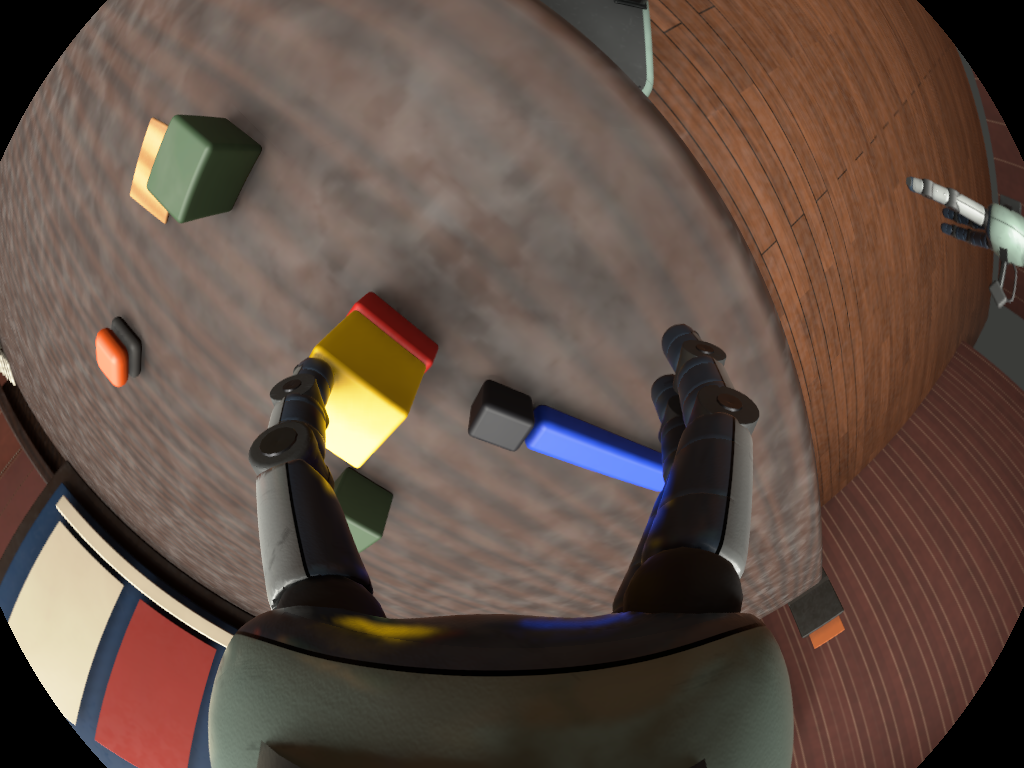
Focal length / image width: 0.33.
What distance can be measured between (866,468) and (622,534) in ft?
13.788

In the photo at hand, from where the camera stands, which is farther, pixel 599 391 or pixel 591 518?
pixel 591 518

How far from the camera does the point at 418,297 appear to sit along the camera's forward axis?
187mm

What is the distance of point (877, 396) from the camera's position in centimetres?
160.2

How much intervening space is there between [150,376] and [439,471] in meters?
0.335

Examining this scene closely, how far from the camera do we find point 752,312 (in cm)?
19.3

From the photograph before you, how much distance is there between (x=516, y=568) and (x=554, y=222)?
0.358 metres

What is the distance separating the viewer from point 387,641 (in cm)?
2.8

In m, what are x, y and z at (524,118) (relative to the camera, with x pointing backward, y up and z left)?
(-0.136, 0.137, -0.006)

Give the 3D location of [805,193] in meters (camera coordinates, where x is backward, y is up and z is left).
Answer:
(-0.947, 0.879, -1.354)

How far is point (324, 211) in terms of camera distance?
15.6cm

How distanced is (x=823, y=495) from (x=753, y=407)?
155.99 inches

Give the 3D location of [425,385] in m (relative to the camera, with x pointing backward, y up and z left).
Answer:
(-0.219, -0.001, 0.058)

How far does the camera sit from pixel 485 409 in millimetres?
192

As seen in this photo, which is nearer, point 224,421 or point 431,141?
point 431,141

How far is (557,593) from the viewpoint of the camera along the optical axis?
1.318 feet

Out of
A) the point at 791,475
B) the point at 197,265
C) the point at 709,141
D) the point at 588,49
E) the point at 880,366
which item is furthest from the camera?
the point at 880,366

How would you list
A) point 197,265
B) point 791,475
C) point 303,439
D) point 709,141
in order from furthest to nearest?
point 709,141 → point 791,475 → point 197,265 → point 303,439

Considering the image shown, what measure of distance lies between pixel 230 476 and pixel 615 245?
43.1 cm

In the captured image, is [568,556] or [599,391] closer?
[599,391]

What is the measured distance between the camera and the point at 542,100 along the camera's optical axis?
5.11 inches

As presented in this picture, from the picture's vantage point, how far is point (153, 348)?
190 millimetres

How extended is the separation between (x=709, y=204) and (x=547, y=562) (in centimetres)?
37.5
